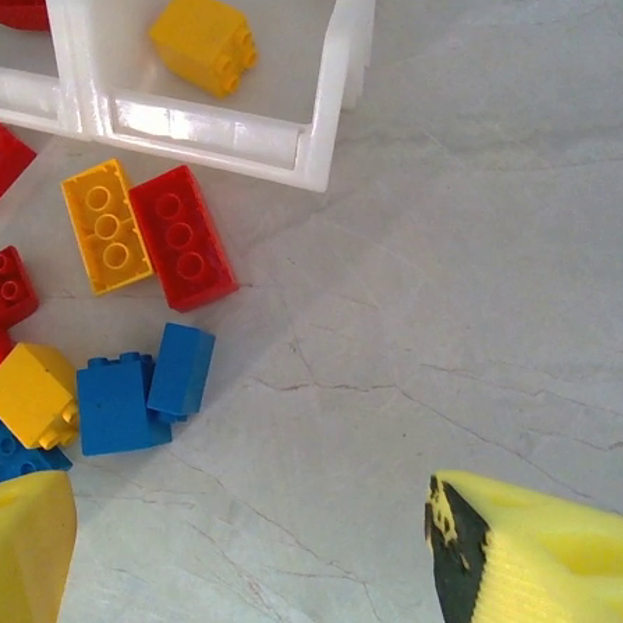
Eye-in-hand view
Horizontally, relative to the yellow brick at (x=31, y=389), is the yellow lego at (x=201, y=36) left or right in the picture?
A: left B: right
B: right
To put the blue brick at (x=117, y=422) at the yellow lego at (x=201, y=36), which way in the frame must it move? Choose up or down.
A: down B: up
B: up
i want the yellow brick at (x=31, y=389) where the blue brick at (x=117, y=422) is. how far left/right, up/down and forward/back in camera terms?
A: right by 0.04 m; down by 0.01 m; back by 0.01 m B: left by 0.04 m; down by 0.01 m; back by 0.01 m
A: right by 0.04 m; down by 0.01 m; back by 0.01 m
From this view, does the yellow lego at (x=201, y=36) appear wider than 0.1 m?
A: No B: Yes
A: No
